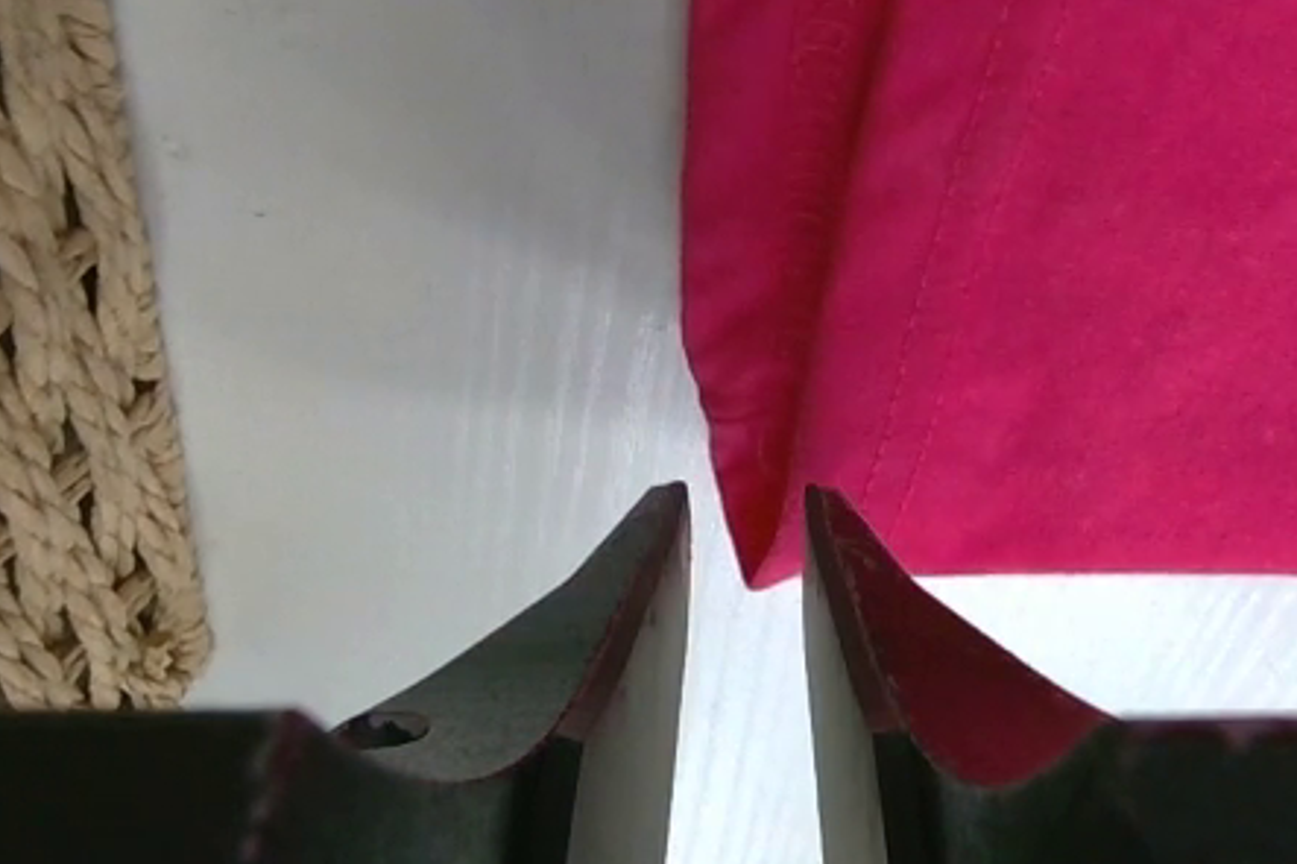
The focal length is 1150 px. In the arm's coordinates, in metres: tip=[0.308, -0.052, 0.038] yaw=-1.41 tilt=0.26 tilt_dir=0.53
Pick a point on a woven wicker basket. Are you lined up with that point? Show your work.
Woven wicker basket: at (1, 549)
Going straight down, the gripper lands at: (754, 404)
Gap right in the image ~ -0.098 m
Gap up in the image ~ -0.006 m
Image right, in the arm's axes = (cos(yaw), sin(yaw)) = (cos(-1.41), sin(-1.41)) = (0.160, -0.987)
Image up, in the arm's axes = (-sin(yaw), cos(yaw)) = (0.987, 0.160)
Move = gap right * image right + gap up * image up = -0.098 * (0.160, -0.987) + (-0.006) * (0.987, 0.160) = (-0.022, 0.096) m
Target = tip + move = (0.308, -0.052) + (-0.022, 0.096) = (0.286, 0.044) m
Length of the move = sqrt((-0.022)**2 + 0.096**2) = 0.098 m
Lined up (within 0.02 m)? 0.098 >= 0.02, so no
